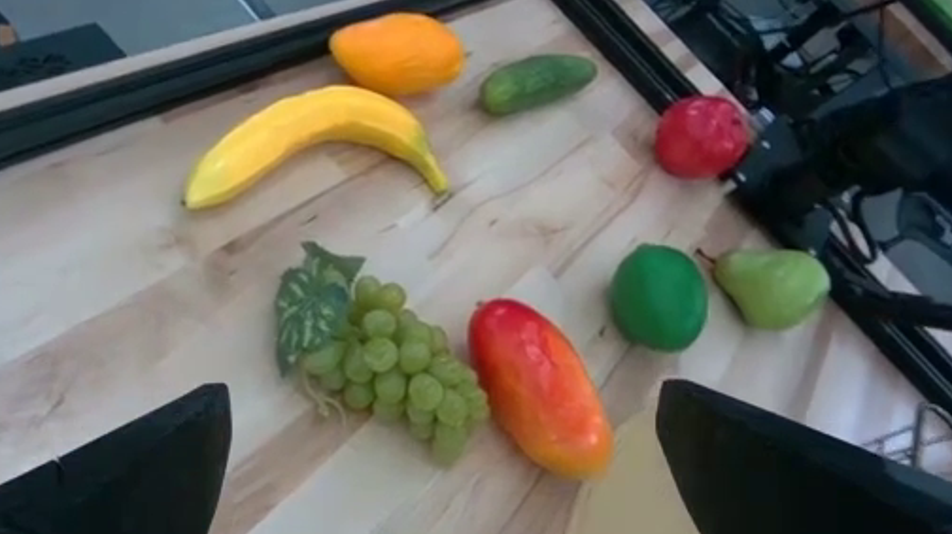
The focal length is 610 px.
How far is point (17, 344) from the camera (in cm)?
28.6
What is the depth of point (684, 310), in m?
0.444
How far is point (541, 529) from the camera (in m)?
0.366
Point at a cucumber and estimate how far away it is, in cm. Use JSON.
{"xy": [537, 80], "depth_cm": 53.5}
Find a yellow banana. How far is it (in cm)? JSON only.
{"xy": [335, 112], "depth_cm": 40.5}
